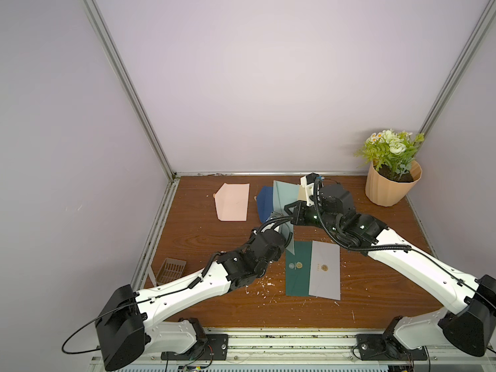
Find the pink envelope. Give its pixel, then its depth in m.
(232, 200), 1.129 m
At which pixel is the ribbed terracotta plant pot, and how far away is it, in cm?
(383, 191), 100.9 cm
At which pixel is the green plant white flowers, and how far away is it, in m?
(392, 150), 0.899 m
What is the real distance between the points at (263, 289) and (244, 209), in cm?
36.6
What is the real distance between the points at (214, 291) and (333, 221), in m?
0.314
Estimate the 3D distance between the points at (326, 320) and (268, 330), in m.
0.197
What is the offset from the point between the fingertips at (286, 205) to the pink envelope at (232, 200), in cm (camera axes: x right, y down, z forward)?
-23.0, -0.7, 39.5
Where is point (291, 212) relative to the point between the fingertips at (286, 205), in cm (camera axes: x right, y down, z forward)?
1.4, 2.1, -3.5
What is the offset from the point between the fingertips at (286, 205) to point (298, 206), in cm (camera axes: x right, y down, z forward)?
2.6, -0.1, -9.8
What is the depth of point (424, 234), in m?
1.068
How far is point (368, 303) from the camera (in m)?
0.835
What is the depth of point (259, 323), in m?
0.800
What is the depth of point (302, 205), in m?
0.632
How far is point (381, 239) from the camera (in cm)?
50.4
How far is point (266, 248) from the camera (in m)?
0.569
